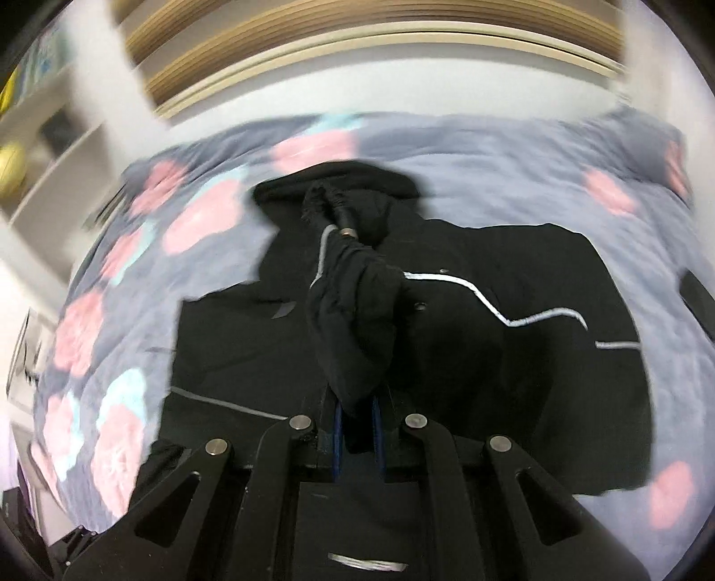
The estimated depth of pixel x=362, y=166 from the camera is 401 mm.
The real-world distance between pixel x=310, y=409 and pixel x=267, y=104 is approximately 861 mm.
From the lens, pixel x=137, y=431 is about 319 mm away.
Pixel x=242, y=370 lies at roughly 302 mm from the camera.
